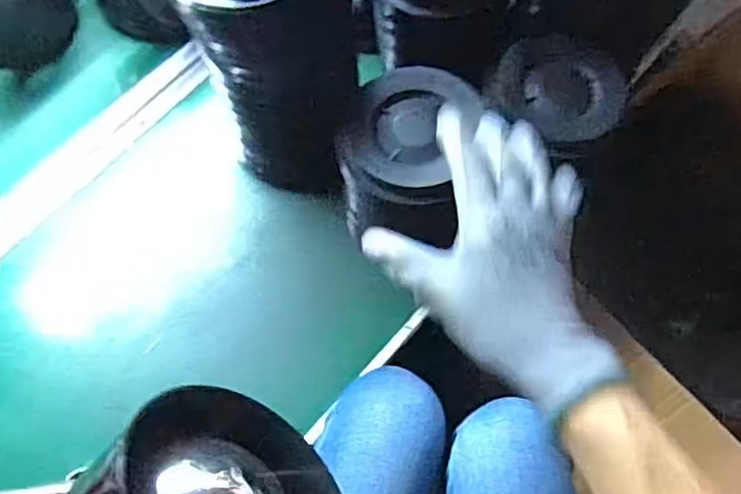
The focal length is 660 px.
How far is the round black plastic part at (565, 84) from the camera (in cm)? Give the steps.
Edge pixels: (506, 50), (619, 124)
True size ≈ 11.3 cm
Size in pixels = sqrt((619 - 506)^2 + (124 - 50)^2) = 135 px
Distance from the camera = focal length * true size / size in pixels = 660 * 11.3 / 135 = 55.2 cm
